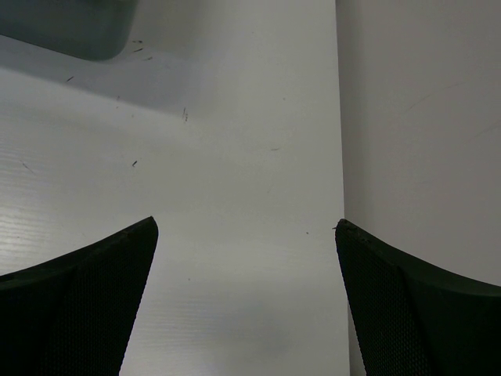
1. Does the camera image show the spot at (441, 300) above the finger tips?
No.
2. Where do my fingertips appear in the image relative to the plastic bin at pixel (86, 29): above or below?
Below.
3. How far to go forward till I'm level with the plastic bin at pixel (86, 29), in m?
0.188 metres.
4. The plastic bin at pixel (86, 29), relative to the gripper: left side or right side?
Left.
